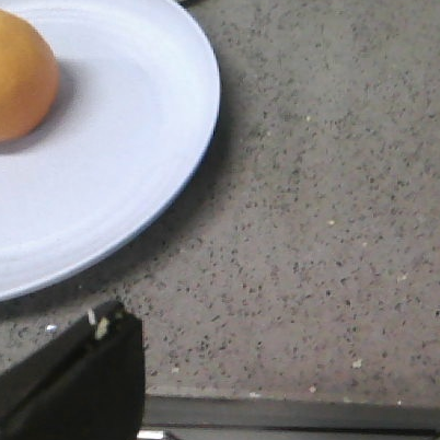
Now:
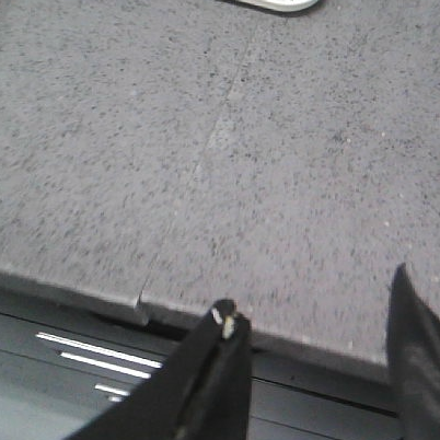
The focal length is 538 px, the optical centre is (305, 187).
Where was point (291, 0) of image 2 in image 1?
out of view
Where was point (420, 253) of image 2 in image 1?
[379, 250]
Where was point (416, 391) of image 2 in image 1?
on the gripper
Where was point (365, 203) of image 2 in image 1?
[300, 203]
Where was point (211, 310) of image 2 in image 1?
on the gripper
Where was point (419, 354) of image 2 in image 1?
on the gripper
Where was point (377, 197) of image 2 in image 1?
[313, 194]
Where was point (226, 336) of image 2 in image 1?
on the gripper
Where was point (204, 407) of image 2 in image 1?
on the gripper
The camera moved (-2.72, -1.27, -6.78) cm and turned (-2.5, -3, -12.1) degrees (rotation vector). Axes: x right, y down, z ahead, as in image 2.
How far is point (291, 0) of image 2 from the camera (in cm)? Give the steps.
In image 1: out of view, so can't triangulate
Depth ≈ 42.7 cm
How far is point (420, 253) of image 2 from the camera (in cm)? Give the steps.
In image 1: (379, 250)
Lens distortion: small
Without the rotation = (379, 250) rotated by (2.5, 3, 12.1) degrees = (395, 244)
Shift in x = 395 − 420 = -25 px
Pixels from centre = 395 − 305 = 90 px
Depth = (focal length × move right − pixels from centre × move ahead) ÷ shift = (538 × (-2.72) − 90 × (-6.78)) ÷ (-25) = (-1463.36 − (-610.2)) ÷ (-25) = -853.16 ÷ (-25) = 34.1 cm
